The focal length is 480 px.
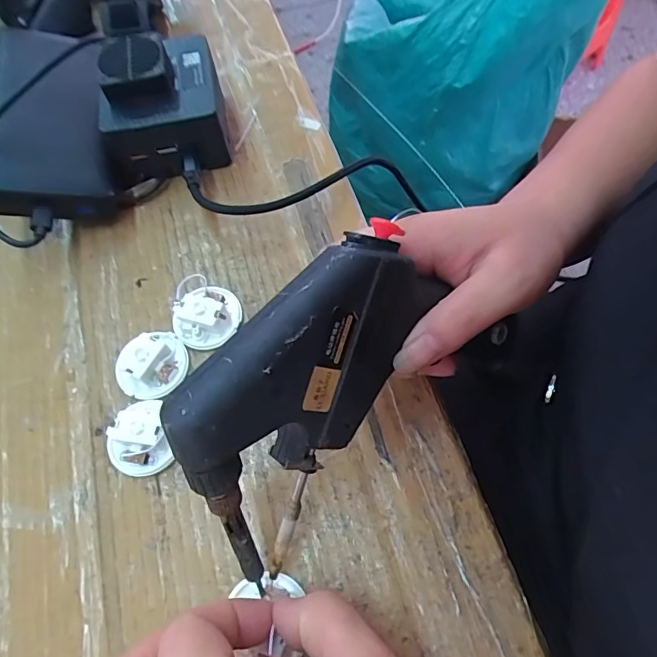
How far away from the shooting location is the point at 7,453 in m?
0.251

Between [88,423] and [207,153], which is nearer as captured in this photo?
[88,423]

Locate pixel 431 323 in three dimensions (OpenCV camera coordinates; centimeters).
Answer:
(4.3, -0.2, 19.9)

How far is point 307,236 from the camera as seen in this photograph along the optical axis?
30.0cm

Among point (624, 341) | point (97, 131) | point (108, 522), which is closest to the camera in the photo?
point (624, 341)

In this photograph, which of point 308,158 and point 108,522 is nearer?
point 108,522

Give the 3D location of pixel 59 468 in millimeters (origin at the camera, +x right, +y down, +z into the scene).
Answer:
(-138, 72, 246)

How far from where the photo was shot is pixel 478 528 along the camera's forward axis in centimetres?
22.3

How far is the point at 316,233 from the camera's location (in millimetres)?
300

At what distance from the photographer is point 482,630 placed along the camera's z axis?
20.5cm

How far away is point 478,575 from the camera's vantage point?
8.43 inches

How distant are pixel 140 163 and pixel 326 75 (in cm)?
138.8

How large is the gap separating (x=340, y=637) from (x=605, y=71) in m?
1.855

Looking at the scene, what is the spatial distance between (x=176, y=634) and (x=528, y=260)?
0.190 m

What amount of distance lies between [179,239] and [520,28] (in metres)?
0.475

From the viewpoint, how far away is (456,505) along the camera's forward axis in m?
0.227

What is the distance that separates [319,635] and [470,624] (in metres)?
0.080

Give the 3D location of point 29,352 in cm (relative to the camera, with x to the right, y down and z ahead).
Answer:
(-17.2, 1.4, 27.6)

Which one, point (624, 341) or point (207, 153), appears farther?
point (207, 153)

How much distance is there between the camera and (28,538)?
0.232m

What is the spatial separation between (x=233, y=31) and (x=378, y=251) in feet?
1.029

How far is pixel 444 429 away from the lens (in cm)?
24.3

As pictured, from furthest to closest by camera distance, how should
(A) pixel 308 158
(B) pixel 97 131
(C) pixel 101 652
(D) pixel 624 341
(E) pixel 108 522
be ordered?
1. (A) pixel 308 158
2. (B) pixel 97 131
3. (E) pixel 108 522
4. (C) pixel 101 652
5. (D) pixel 624 341
